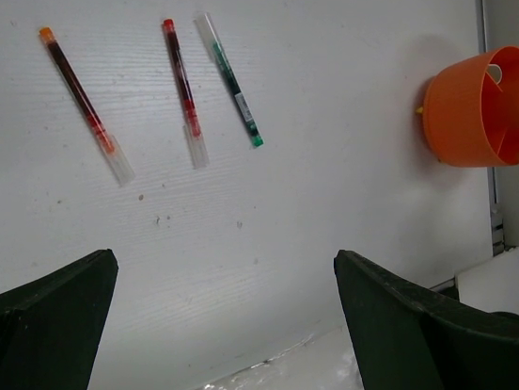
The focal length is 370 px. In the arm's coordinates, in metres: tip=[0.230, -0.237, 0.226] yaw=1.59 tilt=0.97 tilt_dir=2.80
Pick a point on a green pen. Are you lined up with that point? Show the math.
Green pen: at (209, 33)
Where the gripper would land if it went straight down: (127, 233)
Offset right in the image ≈ 0.080 m
Offset up in the image ≈ 0.200 m
Image right, in the arm's axes = (cos(yaw), sin(yaw)) = (cos(1.59), sin(1.59)) = (-0.019, 1.000)
Image up, in the arm's axes = (-sin(yaw), cos(yaw)) = (-1.000, -0.019)
Move = offset right × image right + offset up × image up = 0.080 × (-0.019, 1.000) + 0.200 × (-1.000, -0.019) = (-0.202, 0.076) m
Target = tip + move = (0.230, -0.237) + (-0.202, 0.076) = (0.028, -0.161) m
Length of the move = √((-0.202)² + 0.076²) = 0.216 m
Lined up (within 0.02 m)? 0.216 ≥ 0.02, so no
